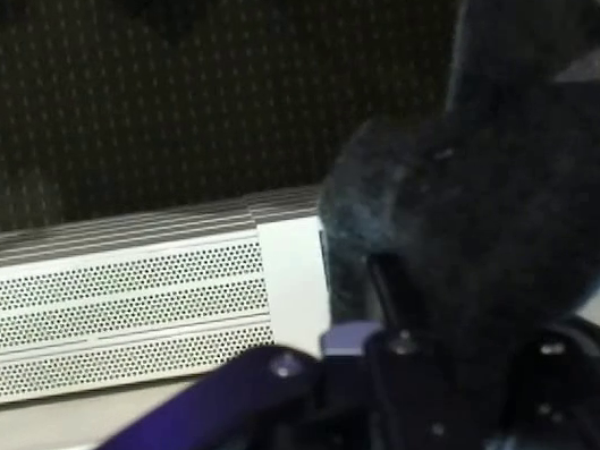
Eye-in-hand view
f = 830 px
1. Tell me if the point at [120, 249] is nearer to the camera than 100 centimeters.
yep
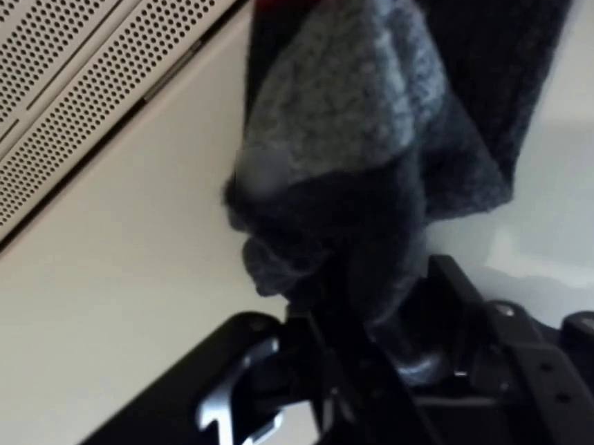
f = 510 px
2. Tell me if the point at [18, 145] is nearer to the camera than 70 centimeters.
yep
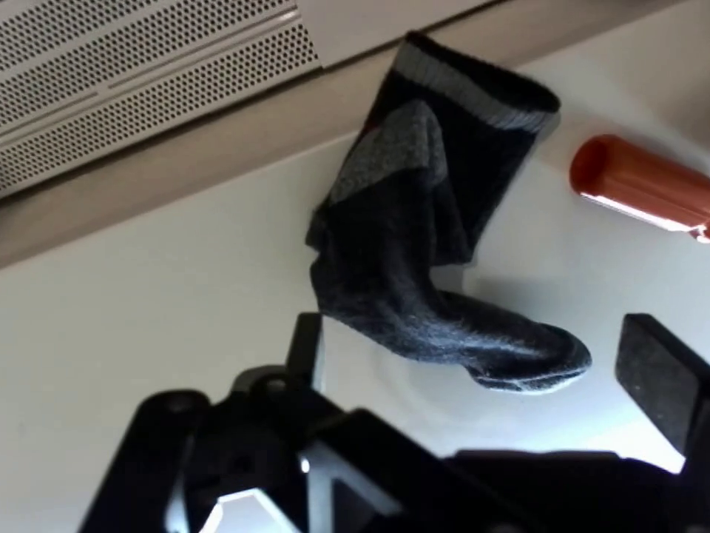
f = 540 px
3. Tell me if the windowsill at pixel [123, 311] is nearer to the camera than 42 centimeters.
yep
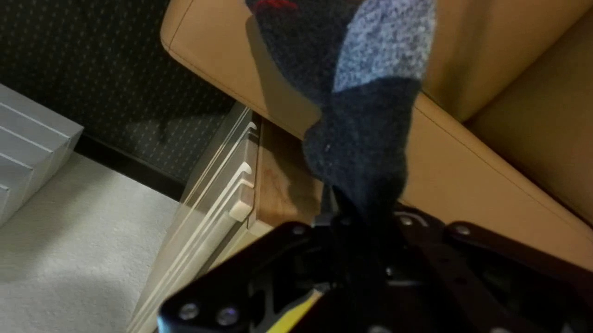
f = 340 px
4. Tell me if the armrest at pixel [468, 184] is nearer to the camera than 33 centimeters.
nope
